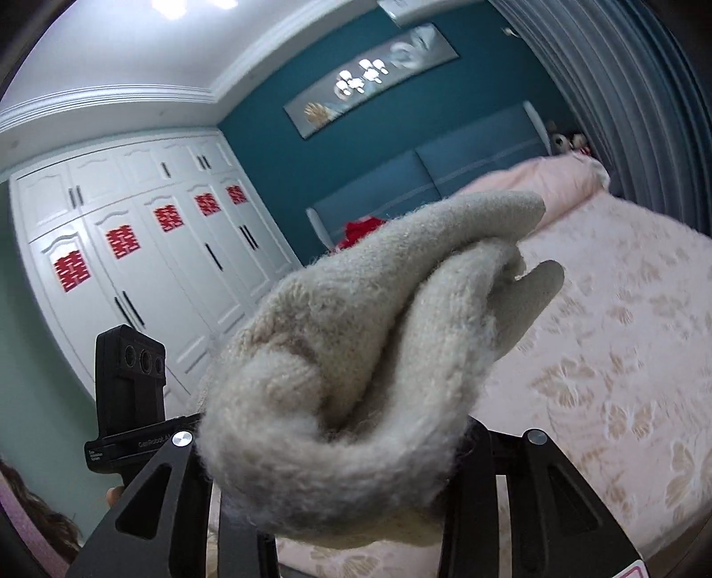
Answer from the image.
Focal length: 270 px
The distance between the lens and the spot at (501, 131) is 1473 millimeters.
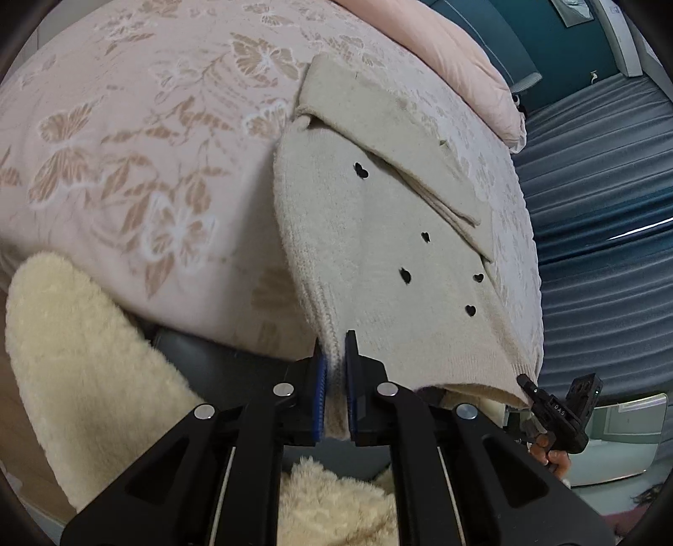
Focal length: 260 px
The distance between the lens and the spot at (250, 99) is 254 millimeters.
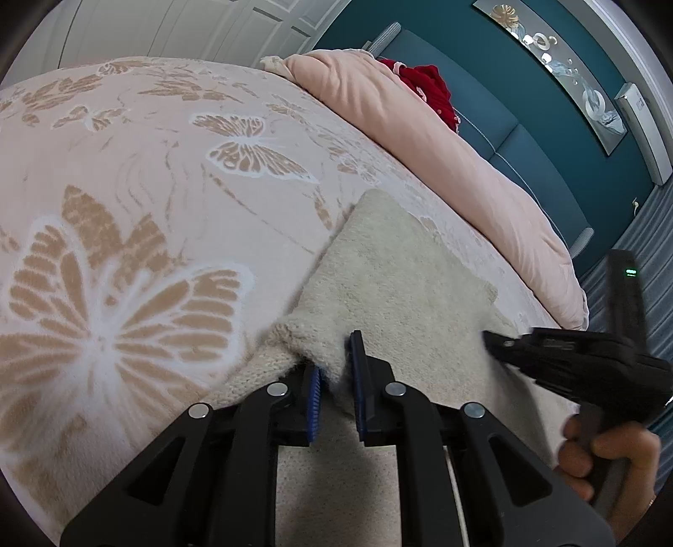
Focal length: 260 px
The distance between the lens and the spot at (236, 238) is 131 millimeters.
